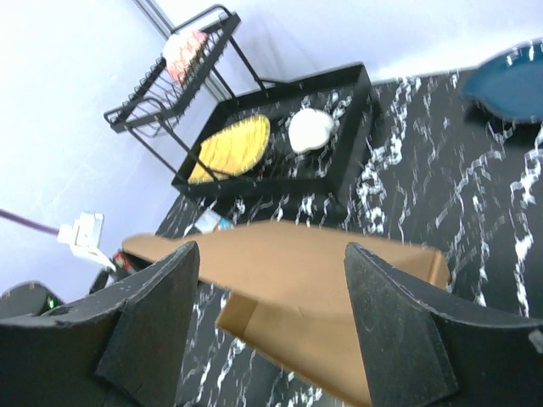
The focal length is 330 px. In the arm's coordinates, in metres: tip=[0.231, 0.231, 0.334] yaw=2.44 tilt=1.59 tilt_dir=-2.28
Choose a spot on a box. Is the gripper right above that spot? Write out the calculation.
Box: pixel (293, 331)
Spot straight below the gripper: (425, 392)
Error right in the picture: about -0.152 m
Error up in the picture: about 0.093 m
Picture right, in the arm's axes = (cos(yaw), sin(yaw)) = (cos(2.44), sin(2.44)) = (-0.764, 0.645)
Picture up, in the arm's axes = (-sin(yaw), cos(yaw)) = (-0.645, -0.764)
Move = error right * picture right + error up * picture up = -0.152 * (-0.764, 0.645) + 0.093 * (-0.645, -0.764) = (0.056, -0.169) m
Target = tip + move = (0.231, 0.231) + (0.056, -0.169) = (0.287, 0.062) m
Distance to move = sqrt(0.056^2 + (-0.169)^2) = 0.178 m
Lined up (within 0.02 m)? 0.178 >= 0.02, so no
